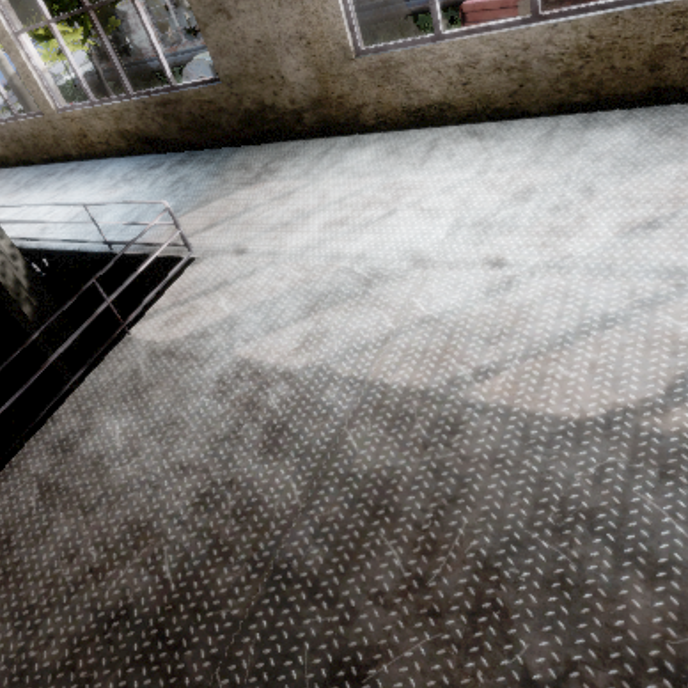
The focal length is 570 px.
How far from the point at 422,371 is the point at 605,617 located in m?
1.65

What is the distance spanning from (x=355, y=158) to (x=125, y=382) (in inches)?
143

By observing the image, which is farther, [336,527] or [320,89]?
[320,89]

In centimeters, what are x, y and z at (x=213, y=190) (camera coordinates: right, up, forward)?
(-166, 195, 689)

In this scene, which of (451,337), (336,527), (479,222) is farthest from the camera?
(479,222)

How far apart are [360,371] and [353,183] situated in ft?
9.04

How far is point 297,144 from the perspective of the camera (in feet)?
23.6

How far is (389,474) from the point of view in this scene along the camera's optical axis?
133 inches

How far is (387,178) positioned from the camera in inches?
231

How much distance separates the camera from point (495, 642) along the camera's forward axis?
8.74ft

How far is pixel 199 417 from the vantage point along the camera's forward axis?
4075mm

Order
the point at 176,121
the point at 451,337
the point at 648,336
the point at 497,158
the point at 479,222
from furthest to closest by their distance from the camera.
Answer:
the point at 176,121 → the point at 497,158 → the point at 479,222 → the point at 451,337 → the point at 648,336

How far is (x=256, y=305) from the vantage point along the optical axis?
4875mm

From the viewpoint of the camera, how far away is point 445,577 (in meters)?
2.90

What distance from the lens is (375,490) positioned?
332 centimetres

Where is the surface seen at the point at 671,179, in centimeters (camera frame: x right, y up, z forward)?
(247, 128, 462)

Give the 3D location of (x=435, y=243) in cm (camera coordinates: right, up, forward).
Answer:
(74, 85, 483)

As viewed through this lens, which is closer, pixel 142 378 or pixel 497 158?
pixel 142 378

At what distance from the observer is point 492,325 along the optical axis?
4.00 metres

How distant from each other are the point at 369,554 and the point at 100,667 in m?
1.52

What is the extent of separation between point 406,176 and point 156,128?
4.49 meters

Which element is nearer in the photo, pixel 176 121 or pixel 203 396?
pixel 203 396

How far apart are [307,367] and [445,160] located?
292cm
